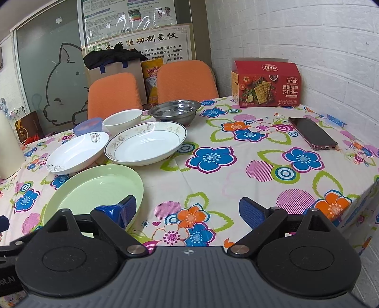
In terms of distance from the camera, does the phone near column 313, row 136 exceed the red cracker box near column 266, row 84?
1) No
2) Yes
1
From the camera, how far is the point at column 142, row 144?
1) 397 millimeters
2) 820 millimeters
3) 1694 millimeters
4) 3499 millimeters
1
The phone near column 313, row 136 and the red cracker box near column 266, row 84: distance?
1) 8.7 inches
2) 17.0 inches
1
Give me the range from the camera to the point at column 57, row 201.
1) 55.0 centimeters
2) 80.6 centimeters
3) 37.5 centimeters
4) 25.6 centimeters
4
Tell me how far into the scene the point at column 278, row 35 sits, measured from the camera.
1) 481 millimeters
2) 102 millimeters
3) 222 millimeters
1
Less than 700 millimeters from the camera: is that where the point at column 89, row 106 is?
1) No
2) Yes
1
